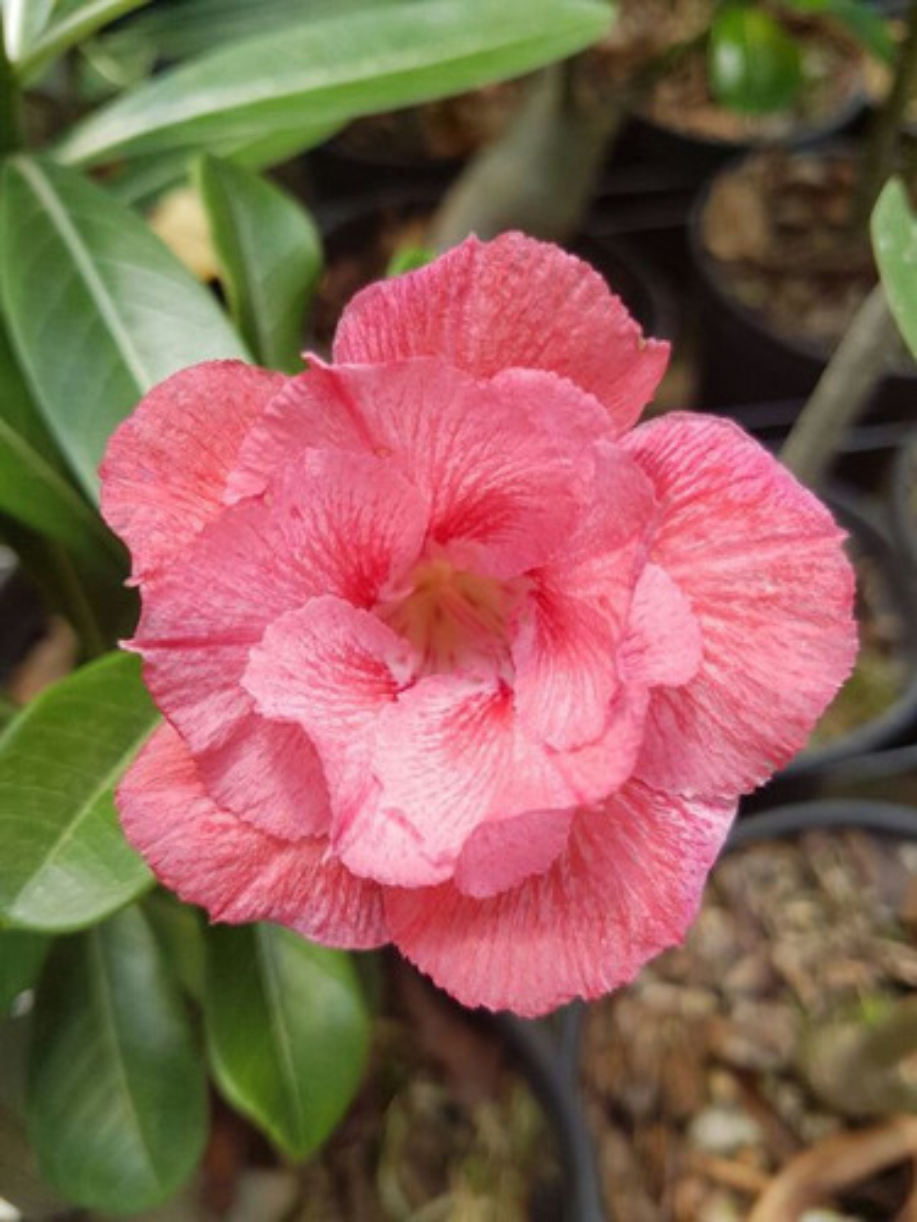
[request] check: width of the green leaf at pixel <113, 1071> < 5 cm?
[A] No
[B] Yes
[reply] B
[request] need width of the pink flower at pixel <463, 631>
[A] 7.6 cm
[B] 12.9 cm
[reply] A
[request] Which one is closer to the lens, the flower petal at pixel <235, 614> or the green leaf at pixel <113, 1071>, in this image?
[A] the green leaf
[B] the flower petal
[reply] B
